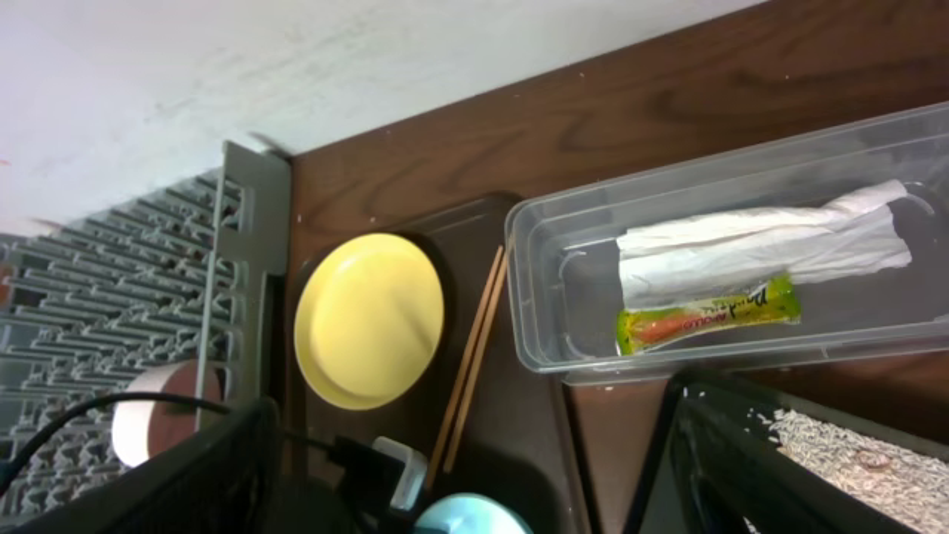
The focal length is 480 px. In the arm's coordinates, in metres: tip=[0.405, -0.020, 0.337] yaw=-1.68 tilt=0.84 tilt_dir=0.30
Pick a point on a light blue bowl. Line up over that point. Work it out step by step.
Light blue bowl: pixel (466, 512)
Spot straight below the gripper: (642, 431)
Error right in the picture: about -0.143 m
Error up in the picture: about -0.065 m
Picture right, in the arm's axes = (cos(yaw), sin(yaw)) = (cos(-1.68), sin(-1.68)) = (-0.109, -0.994)
Picture up, in the arm's axes = (-sin(yaw), cos(yaw)) = (0.994, -0.109)
Move = error right * picture right + error up * picture up = -0.143 * (-0.109, -0.994) + (-0.065) * (0.994, -0.109) = (-0.049, 0.149) m
Goal = tip + move = (0.405, -0.020) + (-0.049, 0.149) = (0.356, 0.129) m
Distance to move = sqrt((-0.049)^2 + 0.149^2) = 0.157 m
Lined up already (within 0.02 m)? 0.157 >= 0.02, so no
